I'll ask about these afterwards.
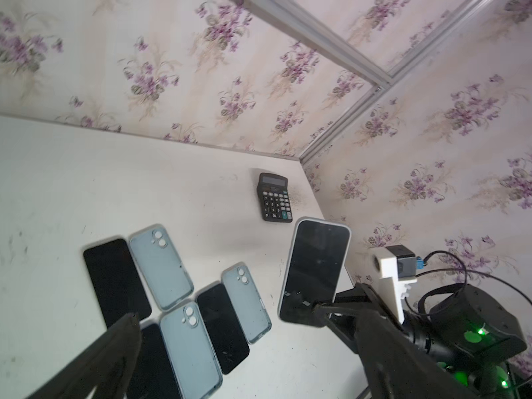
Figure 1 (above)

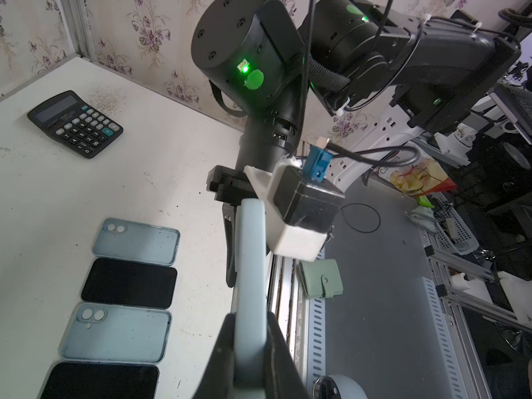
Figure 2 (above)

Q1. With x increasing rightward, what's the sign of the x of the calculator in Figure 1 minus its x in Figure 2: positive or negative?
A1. positive

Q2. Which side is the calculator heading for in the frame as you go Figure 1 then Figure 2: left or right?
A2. left

